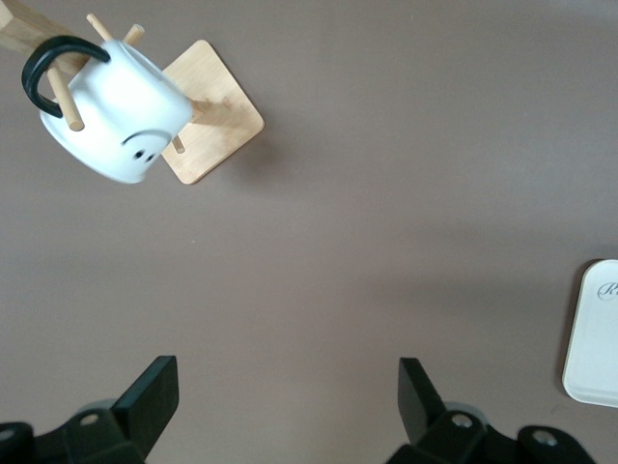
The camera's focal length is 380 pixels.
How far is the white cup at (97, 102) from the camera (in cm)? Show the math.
True size ~ 10.0 cm
Opposite edges: (63, 146), (138, 52)
Size in the image = sqrt((138 - 63)**2 + (146 - 52)**2) = 120 px
Distance = focal length * true size / size in the image = 380 * 10.0 / 120 = 31.7 cm
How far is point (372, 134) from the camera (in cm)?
55.6
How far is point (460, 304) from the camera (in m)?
0.572
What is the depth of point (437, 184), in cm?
55.5
